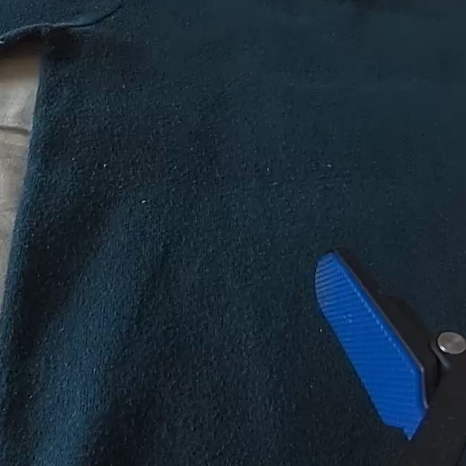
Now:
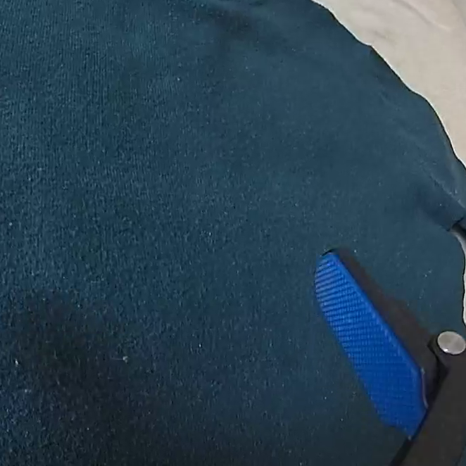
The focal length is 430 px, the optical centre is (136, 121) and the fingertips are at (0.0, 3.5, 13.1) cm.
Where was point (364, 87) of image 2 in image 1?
out of view
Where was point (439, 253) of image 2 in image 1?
out of view
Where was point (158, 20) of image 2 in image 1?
[313, 7]
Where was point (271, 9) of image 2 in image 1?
out of view
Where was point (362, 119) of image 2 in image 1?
out of view
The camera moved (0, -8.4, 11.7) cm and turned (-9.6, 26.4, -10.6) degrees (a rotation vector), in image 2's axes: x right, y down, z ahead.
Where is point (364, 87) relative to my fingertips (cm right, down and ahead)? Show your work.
In image 1: out of view, so can't triangulate
Estimated depth: about 30.2 cm
Right of the camera: about 17.8 cm
Down from the camera: about -2.7 cm
Offset = (right, down, depth) - fingertips = (17.8, -2.7, 30.2) - (0.0, 3.5, 13.1) = (17.8, -6.2, 17.1) cm
Would the fingertips close on that exact spot? no
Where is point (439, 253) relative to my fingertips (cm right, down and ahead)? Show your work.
In image 1: out of view, so can't triangulate
Estimated depth: about 24.5 cm
Right of the camera: about 22.1 cm
Down from the camera: about 9.6 cm
Offset = (right, down, depth) - fingertips = (22.1, 9.6, 24.5) - (0.0, 3.5, 13.1) = (22.1, 6.1, 11.4) cm
Would the fingertips close on that exact spot? no
